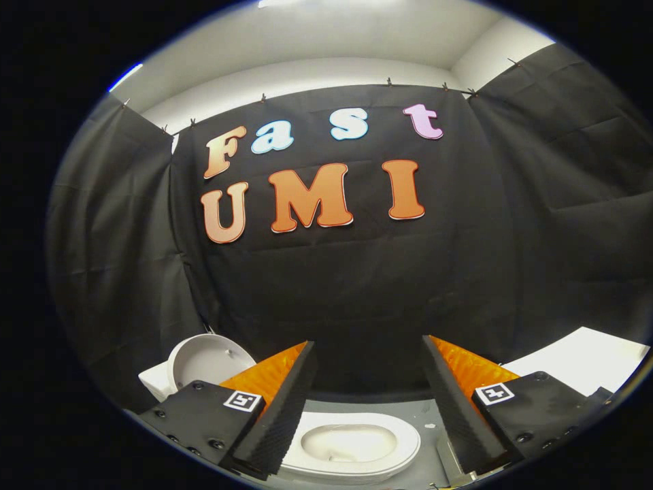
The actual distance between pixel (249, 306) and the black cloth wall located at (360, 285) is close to 62.2 cm.
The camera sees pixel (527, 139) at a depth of 71.3 cm.
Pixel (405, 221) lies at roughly 97.0 cm from the camera.
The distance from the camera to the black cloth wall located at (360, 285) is 99.7 cm.
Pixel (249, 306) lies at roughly 112.4 cm from the camera.
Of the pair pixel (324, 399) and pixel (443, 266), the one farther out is pixel (324, 399).
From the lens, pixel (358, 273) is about 99.9 cm away.
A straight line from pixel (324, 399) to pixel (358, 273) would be 99.4 cm long.
